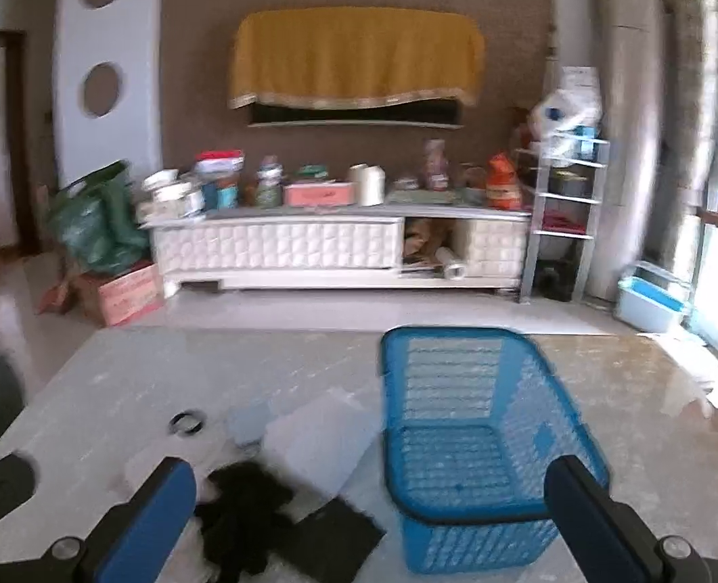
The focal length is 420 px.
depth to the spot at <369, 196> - 165.2 centimetres
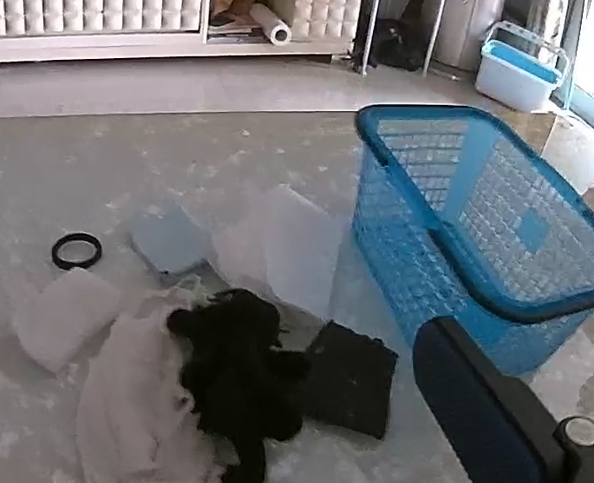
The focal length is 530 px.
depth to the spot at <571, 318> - 35.6 centimetres
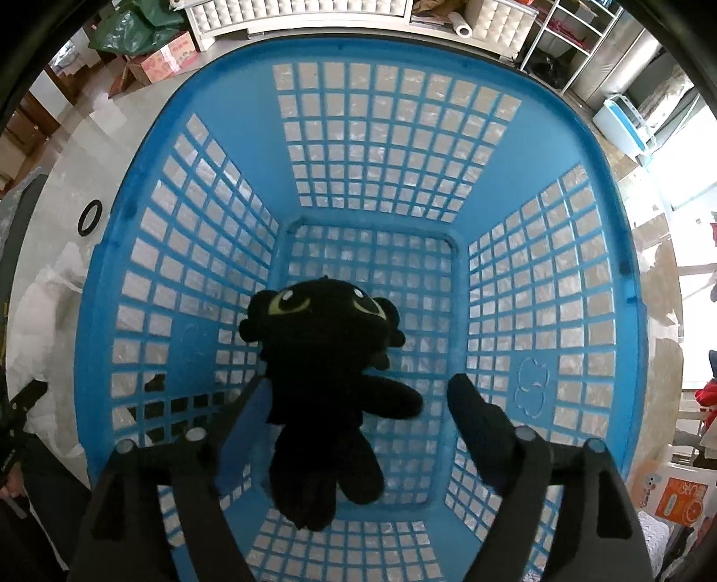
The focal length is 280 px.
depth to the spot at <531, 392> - 11.2 centimetres
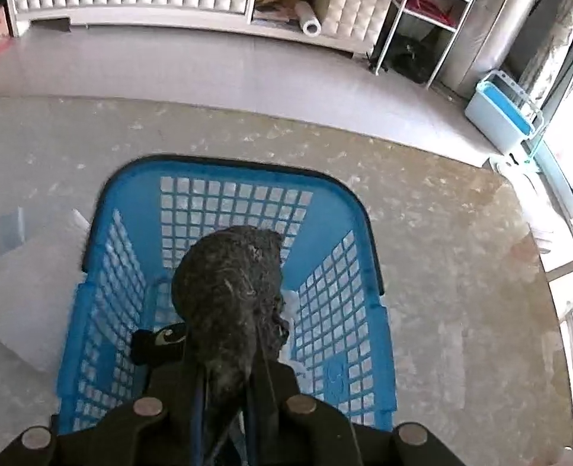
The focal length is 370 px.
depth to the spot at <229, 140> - 43.3 centimetres
